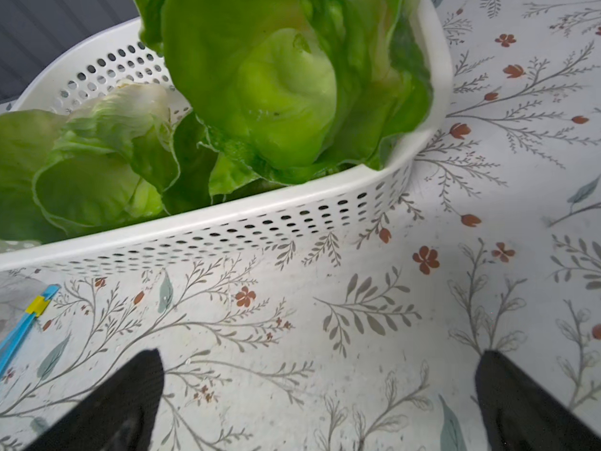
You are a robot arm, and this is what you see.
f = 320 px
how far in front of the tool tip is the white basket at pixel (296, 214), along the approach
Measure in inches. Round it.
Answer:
~3 in.
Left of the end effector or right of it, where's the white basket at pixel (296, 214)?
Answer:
Left.
